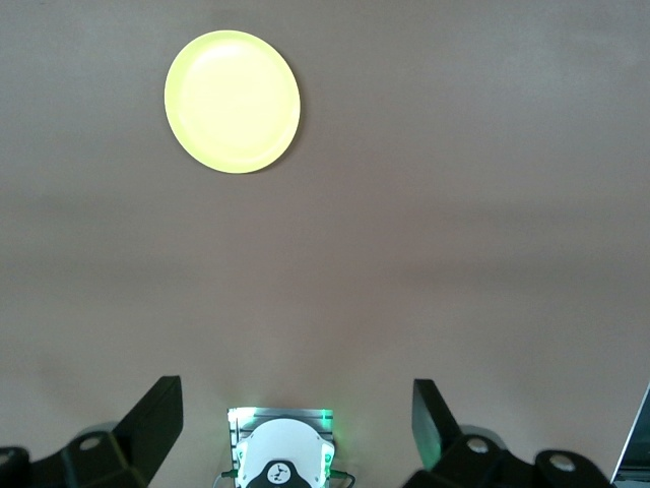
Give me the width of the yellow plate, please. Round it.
The real-world width of the yellow plate is close to 19 cm.
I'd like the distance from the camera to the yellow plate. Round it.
From the lens, the yellow plate is about 54 cm away.
